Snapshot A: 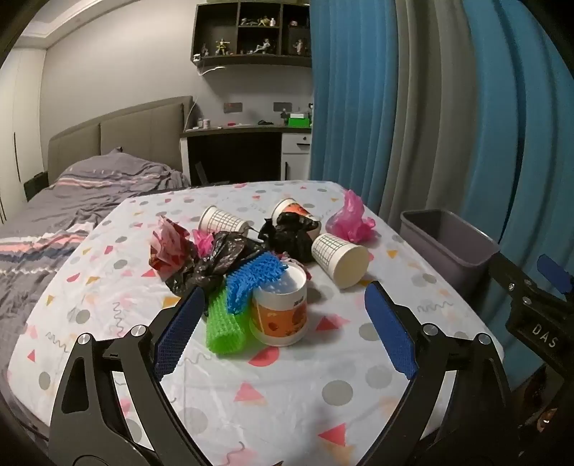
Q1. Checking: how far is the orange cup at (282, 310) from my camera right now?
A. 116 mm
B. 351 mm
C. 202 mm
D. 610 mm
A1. C. 202 mm

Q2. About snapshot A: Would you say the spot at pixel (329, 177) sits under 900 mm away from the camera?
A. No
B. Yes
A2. A. No

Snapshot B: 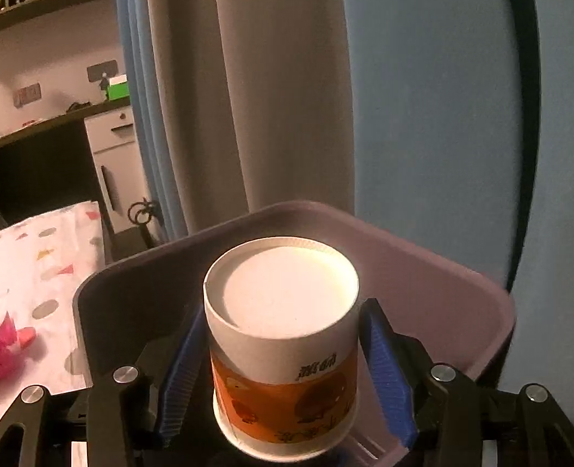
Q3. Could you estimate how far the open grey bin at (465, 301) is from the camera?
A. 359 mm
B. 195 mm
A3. B. 195 mm

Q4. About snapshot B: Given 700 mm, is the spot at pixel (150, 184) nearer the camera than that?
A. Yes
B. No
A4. B. No

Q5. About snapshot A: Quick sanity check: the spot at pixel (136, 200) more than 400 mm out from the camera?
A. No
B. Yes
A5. B. Yes

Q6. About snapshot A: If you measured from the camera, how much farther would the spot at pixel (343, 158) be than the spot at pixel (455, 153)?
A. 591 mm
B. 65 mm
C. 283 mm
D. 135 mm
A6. A. 591 mm

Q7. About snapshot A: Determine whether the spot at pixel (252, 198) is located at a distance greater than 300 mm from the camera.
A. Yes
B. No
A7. A. Yes

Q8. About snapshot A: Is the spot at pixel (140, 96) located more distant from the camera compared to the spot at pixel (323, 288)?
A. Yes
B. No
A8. A. Yes

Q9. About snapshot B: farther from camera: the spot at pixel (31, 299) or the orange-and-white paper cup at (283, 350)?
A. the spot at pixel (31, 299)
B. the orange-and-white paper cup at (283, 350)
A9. A. the spot at pixel (31, 299)

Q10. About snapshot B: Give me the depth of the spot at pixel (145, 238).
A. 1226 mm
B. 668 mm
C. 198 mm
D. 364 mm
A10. A. 1226 mm

